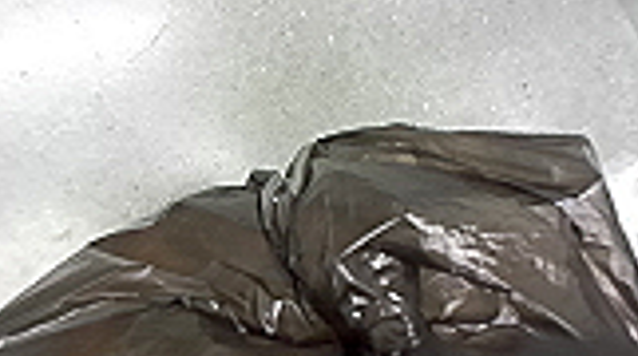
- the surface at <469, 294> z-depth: 11.1 centimeters
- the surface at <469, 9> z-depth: 89.7 centimeters
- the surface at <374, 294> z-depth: 11.0 centimeters
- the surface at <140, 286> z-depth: 12.6 centimeters
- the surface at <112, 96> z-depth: 54.7 centimeters
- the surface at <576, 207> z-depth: 12.5 centimeters
